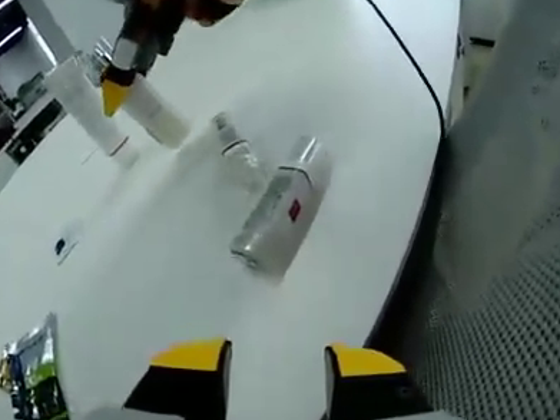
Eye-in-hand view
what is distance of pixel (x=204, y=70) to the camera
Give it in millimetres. 554 millimetres
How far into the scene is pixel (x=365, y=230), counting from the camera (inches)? 8.7 inches
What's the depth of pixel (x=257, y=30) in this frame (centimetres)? 63.6 centimetres
